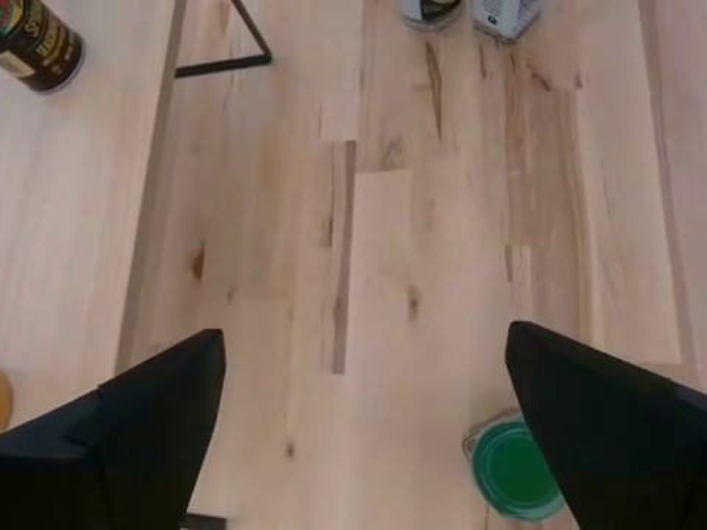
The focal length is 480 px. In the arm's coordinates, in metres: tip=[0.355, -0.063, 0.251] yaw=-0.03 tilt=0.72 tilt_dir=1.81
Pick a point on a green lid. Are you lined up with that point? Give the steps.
Green lid: at (518, 470)
Going straight down, the gripper lands at: (421, 410)
Offset right in the picture ≈ 0.047 m
Offset up in the picture ≈ -0.034 m
Picture right, in the arm's axes = (cos(yaw), sin(yaw)) = (cos(-0.03), sin(-0.03)) = (1.000, -0.030)
Picture up, in the arm's axes = (-sin(yaw), cos(yaw)) = (0.030, 1.000)
Move = offset right × picture right + offset up × picture up = 0.047 × (1.000, -0.030) + (-0.034) × (0.030, 1.000) = (0.046, -0.035) m
Goal = tip + move = (0.355, -0.063) + (0.046, -0.035) = (0.401, -0.098) m
Distance to move = √(0.046² + (-0.035)²) = 0.058 m
Lined up (within 0.02 m)? 0.058 ≥ 0.02, so no
